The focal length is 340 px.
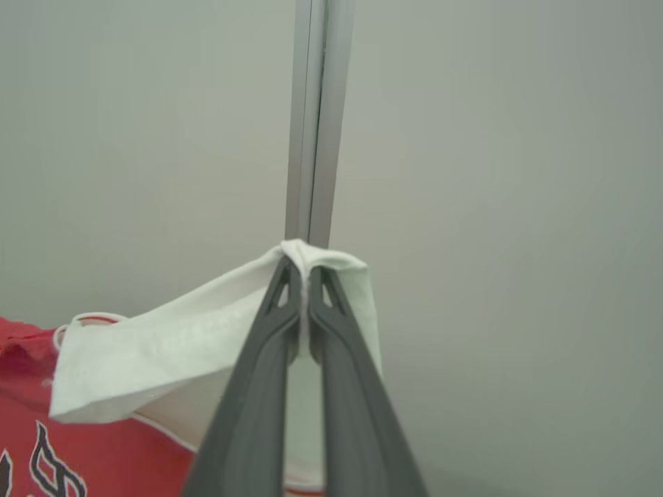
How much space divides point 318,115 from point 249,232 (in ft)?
0.652

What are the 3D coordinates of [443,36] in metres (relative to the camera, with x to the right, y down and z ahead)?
(0.124, -0.234, 0.374)

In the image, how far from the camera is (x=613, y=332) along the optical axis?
1.521ft

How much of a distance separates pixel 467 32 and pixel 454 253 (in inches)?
10.26

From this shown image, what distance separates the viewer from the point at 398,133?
1.383ft

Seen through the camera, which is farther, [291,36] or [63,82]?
[63,82]

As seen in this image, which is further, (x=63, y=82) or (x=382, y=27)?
(x=63, y=82)

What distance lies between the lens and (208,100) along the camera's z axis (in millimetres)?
447

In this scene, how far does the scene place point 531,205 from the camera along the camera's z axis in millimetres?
425

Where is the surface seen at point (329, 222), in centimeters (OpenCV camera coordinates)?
(-0.3, -3.7, 47.9)

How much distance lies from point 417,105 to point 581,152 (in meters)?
0.193

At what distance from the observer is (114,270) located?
58.3 cm

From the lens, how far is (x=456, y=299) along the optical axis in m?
0.486

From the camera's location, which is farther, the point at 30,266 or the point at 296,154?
the point at 30,266

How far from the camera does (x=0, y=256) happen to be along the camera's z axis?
62.6cm

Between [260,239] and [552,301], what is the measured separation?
0.414 m

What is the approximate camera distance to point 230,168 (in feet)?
1.566

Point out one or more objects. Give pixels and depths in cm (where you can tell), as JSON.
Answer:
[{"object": "metal post", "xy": [314, 117], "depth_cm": 43.3}, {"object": "white sleeve", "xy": [173, 359]}]
